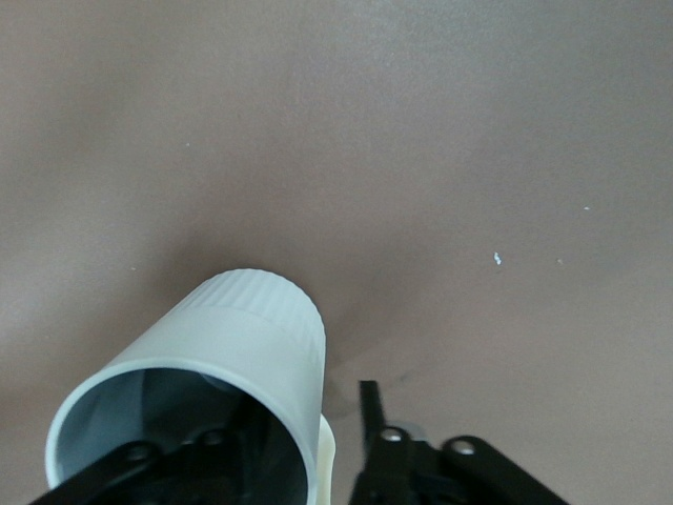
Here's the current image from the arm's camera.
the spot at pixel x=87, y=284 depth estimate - 20.4 cm
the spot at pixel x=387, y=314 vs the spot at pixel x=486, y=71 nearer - The spot at pixel x=486, y=71
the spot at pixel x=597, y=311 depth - 19.6 cm
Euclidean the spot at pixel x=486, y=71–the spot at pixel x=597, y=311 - 12.5 cm
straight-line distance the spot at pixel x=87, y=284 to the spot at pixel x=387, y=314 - 15.2 cm
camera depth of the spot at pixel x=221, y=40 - 17.2 cm
